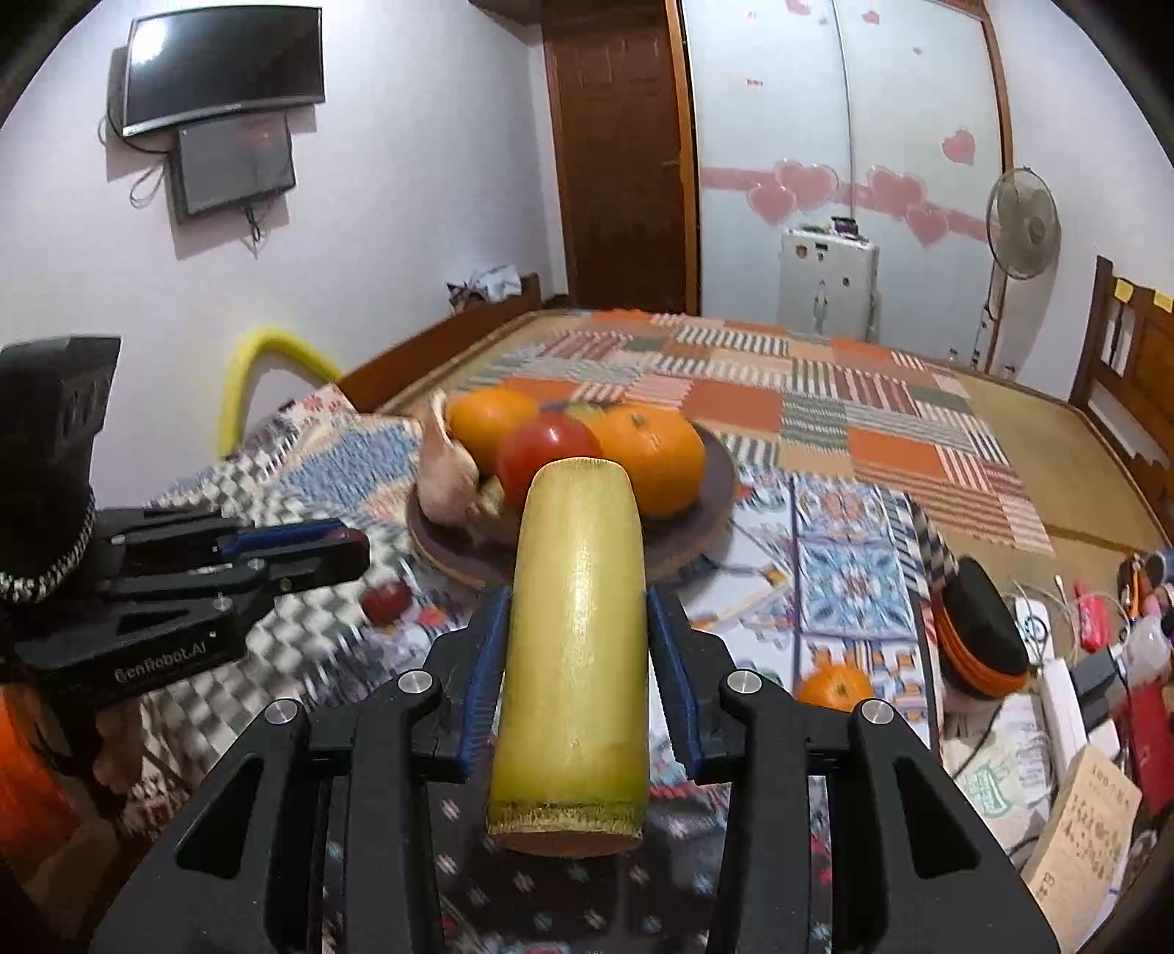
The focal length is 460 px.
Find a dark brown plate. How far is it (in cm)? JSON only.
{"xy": [674, 541], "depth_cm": 22.1}
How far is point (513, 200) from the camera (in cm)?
218.8
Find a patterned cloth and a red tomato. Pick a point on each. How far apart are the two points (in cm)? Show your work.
Patterned cloth: at (792, 402), depth ≈ 77.5 cm
Red tomato: at (552, 435), depth ≈ 19.4 cm
Gap across the image ≈ 44.3 cm
Depth gap = 77.5 - 19.4 = 58.1 cm
Straight-line distance = √(gap across the image² + depth gap²) = √(44.3² + 58.1²) = 73.1 cm
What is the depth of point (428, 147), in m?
1.497
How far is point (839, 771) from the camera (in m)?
0.061
